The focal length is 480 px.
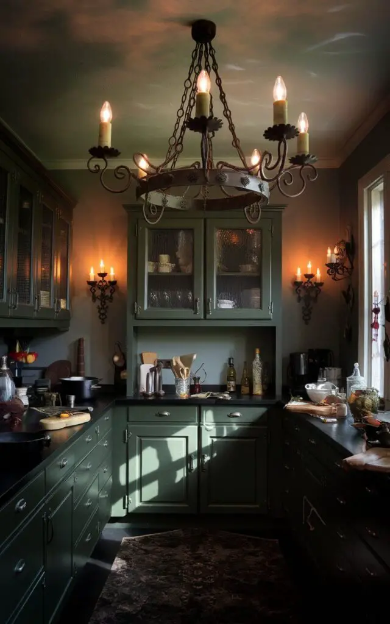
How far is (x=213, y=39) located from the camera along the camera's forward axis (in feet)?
7.39

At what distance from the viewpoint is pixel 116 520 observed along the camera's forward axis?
338 centimetres

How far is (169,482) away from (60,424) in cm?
124

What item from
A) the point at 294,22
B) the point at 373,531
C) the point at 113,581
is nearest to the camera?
the point at 373,531

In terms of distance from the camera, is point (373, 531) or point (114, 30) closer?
point (373, 531)

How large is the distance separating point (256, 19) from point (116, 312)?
2.39 m

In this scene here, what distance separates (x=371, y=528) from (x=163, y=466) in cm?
187

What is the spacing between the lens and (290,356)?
371cm

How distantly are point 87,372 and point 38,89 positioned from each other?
2.10m

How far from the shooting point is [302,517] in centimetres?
276

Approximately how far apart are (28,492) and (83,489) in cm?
88

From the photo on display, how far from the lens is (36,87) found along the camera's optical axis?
271cm

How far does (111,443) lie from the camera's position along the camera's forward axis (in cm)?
333

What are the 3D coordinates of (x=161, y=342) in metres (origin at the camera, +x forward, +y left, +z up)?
(3.88, 0.27, -0.25)

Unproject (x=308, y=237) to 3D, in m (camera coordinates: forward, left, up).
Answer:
(3.89, -0.91, 0.60)

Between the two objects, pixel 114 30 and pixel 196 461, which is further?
pixel 196 461

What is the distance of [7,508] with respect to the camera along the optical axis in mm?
1492

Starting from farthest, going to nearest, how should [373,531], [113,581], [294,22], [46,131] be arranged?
[46,131]
[113,581]
[294,22]
[373,531]

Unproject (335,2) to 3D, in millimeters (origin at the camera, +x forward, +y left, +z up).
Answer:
(1999, -580, 1279)

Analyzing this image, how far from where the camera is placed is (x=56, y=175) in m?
3.99

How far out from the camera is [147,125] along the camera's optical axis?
10.6 feet

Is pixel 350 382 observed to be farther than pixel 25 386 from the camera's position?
No

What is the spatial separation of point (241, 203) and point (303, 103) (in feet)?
3.84
